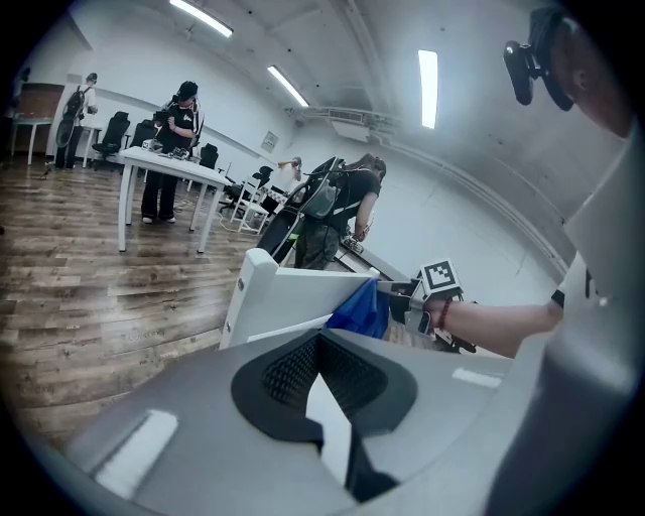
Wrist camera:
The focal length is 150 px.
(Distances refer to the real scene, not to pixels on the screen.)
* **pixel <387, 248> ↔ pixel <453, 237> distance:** 1.35 m
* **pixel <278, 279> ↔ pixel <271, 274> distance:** 0.02 m
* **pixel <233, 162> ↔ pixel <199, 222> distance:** 2.72 m
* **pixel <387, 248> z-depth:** 3.00 m
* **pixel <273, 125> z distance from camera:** 3.53 m
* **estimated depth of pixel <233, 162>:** 3.46 m
